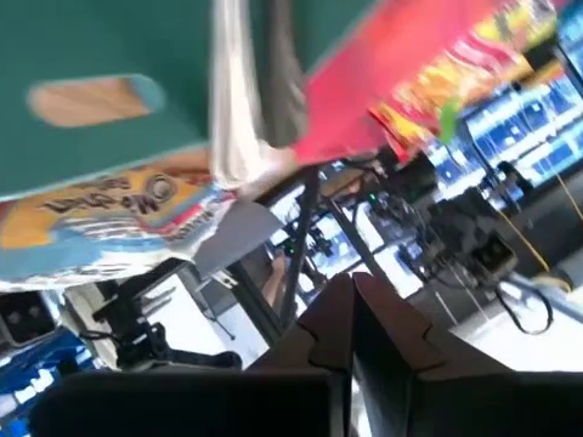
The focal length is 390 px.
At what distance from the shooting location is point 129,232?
19.7cm

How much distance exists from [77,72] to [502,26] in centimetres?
22.8

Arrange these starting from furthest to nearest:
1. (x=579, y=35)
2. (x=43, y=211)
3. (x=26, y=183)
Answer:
(x=579, y=35), (x=43, y=211), (x=26, y=183)

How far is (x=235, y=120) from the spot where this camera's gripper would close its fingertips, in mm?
63

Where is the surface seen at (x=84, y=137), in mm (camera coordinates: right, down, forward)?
(-50, -20, 99)

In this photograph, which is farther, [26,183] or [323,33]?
[323,33]

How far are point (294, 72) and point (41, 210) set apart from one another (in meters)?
0.133

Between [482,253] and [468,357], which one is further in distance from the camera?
[482,253]

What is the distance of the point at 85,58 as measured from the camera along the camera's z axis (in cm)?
10.5

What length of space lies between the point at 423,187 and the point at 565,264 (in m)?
4.525

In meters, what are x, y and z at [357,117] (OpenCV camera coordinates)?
(0.033, -0.050, 0.192)

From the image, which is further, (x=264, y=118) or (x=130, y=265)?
(x=130, y=265)

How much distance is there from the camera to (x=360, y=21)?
10.9cm

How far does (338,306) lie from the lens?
82 millimetres

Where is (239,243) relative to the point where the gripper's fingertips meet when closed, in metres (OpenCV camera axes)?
(-0.088, 0.014, 0.441)

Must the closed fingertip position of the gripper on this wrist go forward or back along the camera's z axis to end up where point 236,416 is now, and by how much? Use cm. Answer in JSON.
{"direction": "back", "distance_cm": 7.2}

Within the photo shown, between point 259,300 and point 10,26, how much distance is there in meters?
0.663

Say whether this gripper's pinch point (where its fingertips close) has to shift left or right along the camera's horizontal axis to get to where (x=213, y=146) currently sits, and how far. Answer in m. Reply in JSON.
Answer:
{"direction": "left", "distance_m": 0.043}

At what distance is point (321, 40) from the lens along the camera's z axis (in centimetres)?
11.6

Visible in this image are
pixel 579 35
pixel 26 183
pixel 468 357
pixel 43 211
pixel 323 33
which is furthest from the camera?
pixel 579 35

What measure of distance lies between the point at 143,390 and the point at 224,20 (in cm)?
8.7

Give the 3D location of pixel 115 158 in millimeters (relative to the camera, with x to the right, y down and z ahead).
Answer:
(-44, -15, 103)

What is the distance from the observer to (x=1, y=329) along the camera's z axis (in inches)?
11.70

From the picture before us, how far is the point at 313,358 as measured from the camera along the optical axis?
0.061m

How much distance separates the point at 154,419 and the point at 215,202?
0.229 metres

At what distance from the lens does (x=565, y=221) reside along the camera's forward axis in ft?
13.377

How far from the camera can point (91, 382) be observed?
0.117 ft
